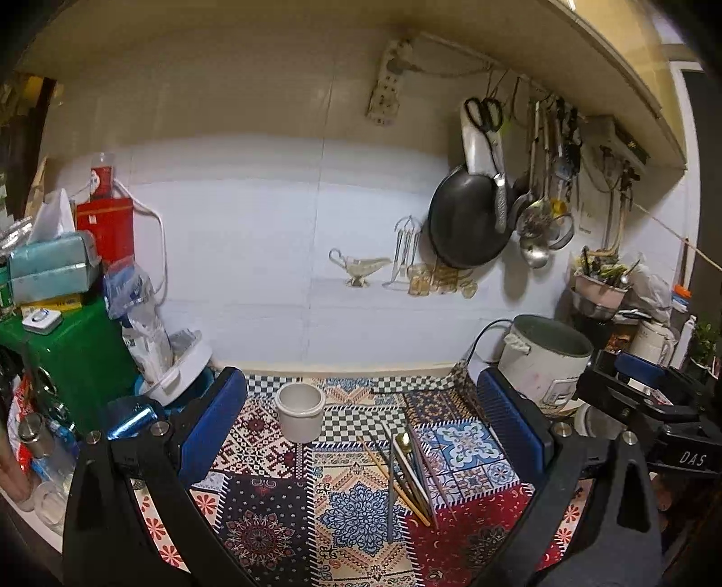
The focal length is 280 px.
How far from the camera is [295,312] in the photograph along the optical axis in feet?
1.930

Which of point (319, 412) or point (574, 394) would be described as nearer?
point (319, 412)

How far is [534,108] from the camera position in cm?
43.8

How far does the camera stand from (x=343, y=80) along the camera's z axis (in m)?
0.426

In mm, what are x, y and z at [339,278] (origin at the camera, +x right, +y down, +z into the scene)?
(-44, -26, 581)

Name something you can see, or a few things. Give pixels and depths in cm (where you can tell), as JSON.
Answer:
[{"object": "patterned mat", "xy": [271, 519], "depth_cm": 30.1}, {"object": "gold spoon", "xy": [404, 440], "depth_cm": 49.6}, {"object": "small white cup", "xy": [300, 412], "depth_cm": 43.9}, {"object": "green box", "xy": [68, 343]}, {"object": "rice cooker", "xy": [544, 357], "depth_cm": 51.7}]

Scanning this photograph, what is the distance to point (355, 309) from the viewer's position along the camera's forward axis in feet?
2.015

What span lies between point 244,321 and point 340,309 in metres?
0.218

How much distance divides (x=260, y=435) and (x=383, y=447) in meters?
0.246

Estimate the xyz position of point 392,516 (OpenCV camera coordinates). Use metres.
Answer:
(0.050, 0.357, 0.330)

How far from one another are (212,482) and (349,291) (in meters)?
0.472

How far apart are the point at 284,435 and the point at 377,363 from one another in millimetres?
299

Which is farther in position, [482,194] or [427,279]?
[427,279]

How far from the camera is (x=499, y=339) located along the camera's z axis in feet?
2.416

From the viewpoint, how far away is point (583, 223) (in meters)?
0.665

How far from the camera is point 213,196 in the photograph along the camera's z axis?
465 millimetres

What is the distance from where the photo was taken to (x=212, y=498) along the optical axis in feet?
1.005
